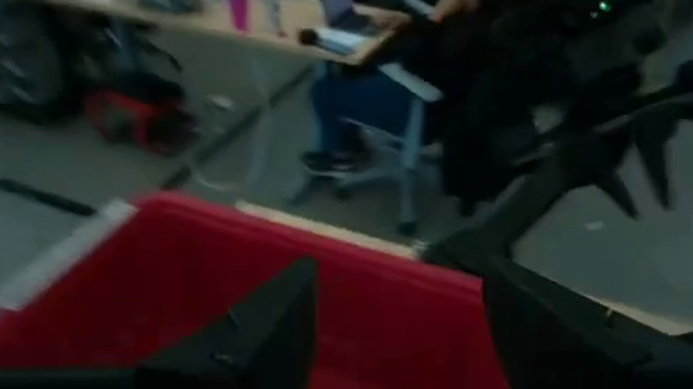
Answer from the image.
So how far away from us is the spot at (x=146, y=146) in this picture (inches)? 94.6in from the camera.
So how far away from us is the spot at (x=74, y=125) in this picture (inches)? 103.7in from the camera.
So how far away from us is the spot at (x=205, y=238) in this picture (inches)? 19.1in from the camera.
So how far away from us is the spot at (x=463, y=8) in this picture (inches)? 69.2in from the camera.
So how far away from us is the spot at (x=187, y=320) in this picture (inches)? 22.3in from the camera.
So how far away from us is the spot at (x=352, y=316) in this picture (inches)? 18.7in from the camera.
